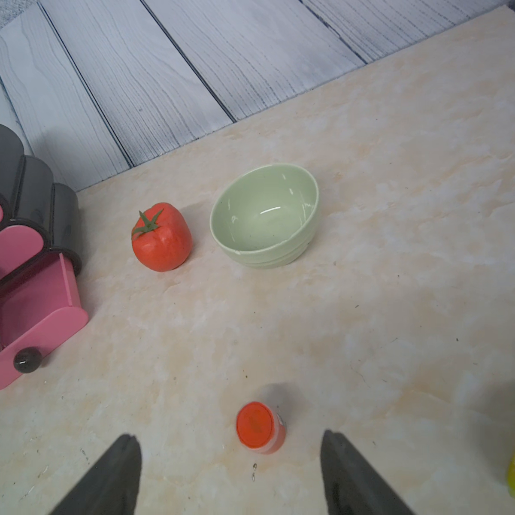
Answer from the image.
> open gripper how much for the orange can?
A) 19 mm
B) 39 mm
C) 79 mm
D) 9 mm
B) 39 mm
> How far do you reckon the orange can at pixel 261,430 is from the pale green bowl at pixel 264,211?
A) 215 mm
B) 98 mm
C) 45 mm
A) 215 mm
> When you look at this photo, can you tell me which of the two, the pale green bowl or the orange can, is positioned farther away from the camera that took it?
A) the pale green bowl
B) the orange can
A) the pale green bowl
